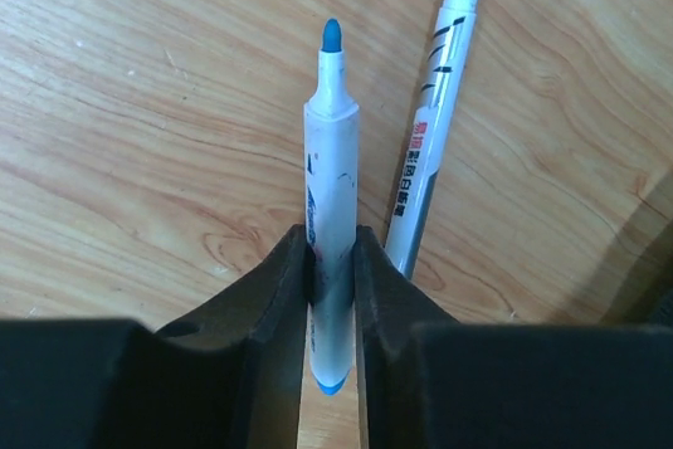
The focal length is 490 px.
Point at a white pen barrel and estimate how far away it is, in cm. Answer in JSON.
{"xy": [330, 165], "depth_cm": 11.2}
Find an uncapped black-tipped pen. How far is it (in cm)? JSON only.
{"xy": [439, 89], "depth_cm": 13.4}
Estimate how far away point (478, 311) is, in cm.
17.9
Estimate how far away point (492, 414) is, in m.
0.030
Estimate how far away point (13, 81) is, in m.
0.122
